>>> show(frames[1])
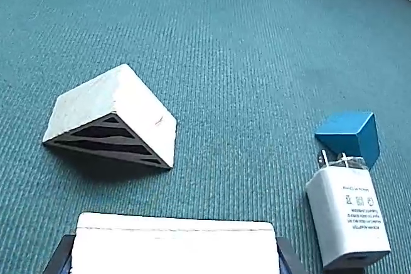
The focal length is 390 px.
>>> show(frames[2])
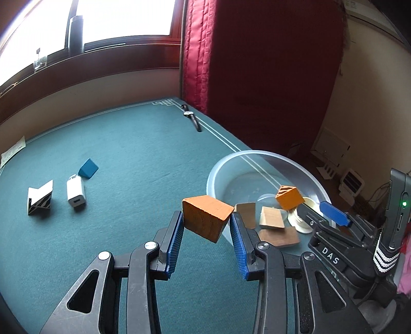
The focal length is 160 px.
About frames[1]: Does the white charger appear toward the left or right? Right.
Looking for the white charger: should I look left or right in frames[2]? Left.
